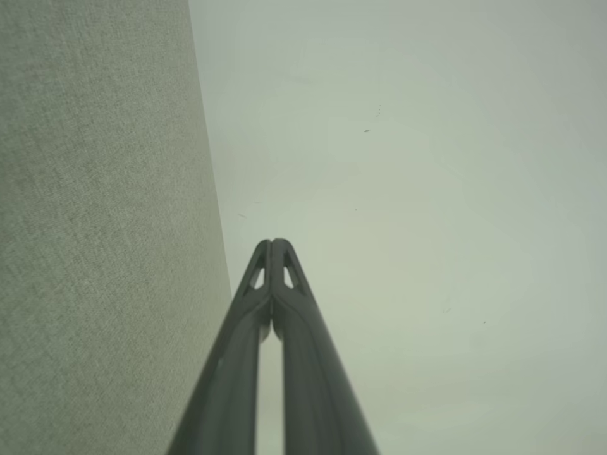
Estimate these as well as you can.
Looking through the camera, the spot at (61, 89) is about 6.0 inches away.
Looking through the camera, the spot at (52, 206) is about 5.7 inches away.
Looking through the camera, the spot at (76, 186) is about 6.4 inches away.
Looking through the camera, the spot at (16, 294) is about 4.9 inches away.
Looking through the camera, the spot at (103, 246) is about 7.3 inches away.
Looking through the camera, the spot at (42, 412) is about 5.4 inches away.
